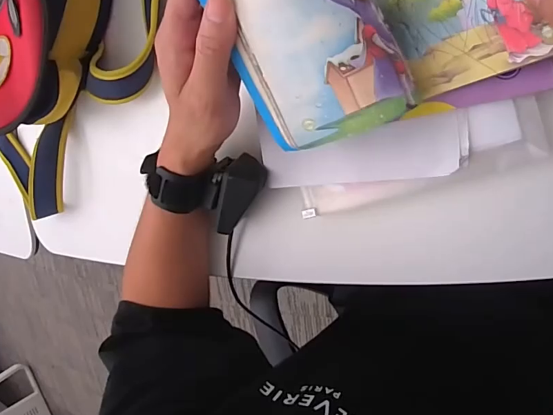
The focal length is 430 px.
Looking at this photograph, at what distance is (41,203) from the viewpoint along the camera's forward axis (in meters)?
0.457

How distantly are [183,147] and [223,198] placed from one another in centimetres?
5.8

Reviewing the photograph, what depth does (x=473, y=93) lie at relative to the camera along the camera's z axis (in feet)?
0.796

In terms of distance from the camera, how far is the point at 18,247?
0.585 metres

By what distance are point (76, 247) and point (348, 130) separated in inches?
16.95

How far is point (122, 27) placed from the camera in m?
0.397

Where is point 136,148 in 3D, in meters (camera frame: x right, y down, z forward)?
(-0.153, -0.060, 0.439)

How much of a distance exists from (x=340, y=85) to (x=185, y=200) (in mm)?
156

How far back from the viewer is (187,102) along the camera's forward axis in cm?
24.2

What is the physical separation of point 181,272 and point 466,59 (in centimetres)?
28.1

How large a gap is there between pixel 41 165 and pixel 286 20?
1.229ft

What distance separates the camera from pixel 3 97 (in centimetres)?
37.5

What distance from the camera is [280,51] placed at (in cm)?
22.1

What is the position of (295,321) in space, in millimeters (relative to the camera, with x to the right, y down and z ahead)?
(55, 360, 1305)

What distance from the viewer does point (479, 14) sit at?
211 millimetres

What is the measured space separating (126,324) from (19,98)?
24.7 centimetres

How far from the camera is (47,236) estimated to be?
1.749 feet

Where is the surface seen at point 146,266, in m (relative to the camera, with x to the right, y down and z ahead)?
(-0.114, 0.054, 0.358)
